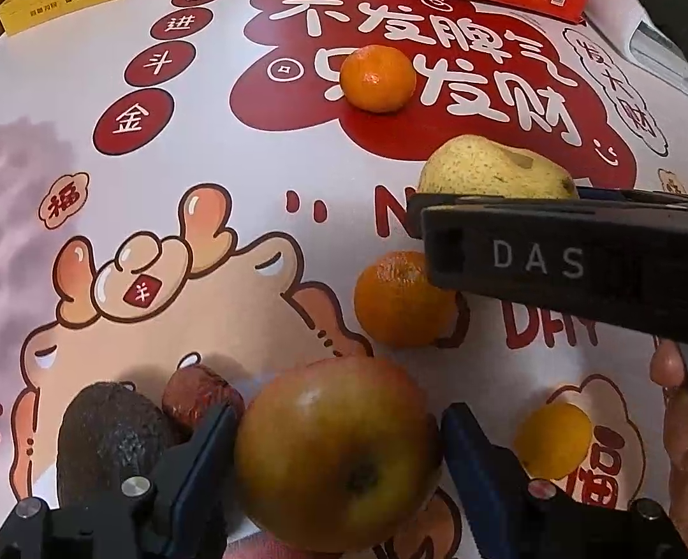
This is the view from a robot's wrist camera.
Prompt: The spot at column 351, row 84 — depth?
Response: Estimated at 208 mm.

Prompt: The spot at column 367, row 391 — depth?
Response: Estimated at 96 mm.

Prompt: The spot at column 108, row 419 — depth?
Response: Estimated at 102 mm.

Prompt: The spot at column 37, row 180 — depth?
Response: Estimated at 184 mm.

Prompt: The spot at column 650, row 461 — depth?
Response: Estimated at 152 mm.

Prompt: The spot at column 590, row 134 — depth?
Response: Estimated at 257 mm.

